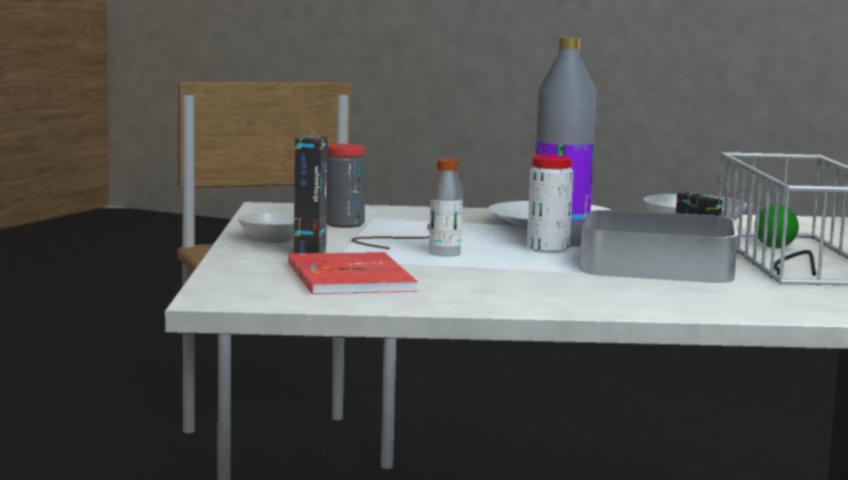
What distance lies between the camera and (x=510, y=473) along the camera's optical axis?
10.648ft

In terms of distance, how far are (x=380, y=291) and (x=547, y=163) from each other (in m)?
0.397

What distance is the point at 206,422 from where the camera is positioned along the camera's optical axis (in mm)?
3552

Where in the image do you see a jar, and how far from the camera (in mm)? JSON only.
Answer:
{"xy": [550, 203], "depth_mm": 2076}

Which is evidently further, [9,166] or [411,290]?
[9,166]

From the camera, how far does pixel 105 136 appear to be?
6.711 meters

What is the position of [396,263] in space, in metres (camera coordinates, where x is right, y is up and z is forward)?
(-0.037, -0.032, 1.921)

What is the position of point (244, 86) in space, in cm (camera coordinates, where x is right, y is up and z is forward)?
(-42.6, 36.4, 337.7)

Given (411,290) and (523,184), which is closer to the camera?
(411,290)

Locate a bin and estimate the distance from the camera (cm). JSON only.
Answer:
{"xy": [659, 248], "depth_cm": 192.3}

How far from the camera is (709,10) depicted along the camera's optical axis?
548.6 centimetres

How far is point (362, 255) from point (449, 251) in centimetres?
14.3

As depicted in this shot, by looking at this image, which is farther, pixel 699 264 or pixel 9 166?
pixel 9 166

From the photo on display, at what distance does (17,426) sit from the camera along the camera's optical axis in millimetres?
3480

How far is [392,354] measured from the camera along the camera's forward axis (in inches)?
126.27

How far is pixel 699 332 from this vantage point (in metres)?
1.695

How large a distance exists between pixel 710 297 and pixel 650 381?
7.370 feet

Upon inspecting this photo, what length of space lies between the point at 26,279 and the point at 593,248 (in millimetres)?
3597

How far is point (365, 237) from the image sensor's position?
216.8 cm
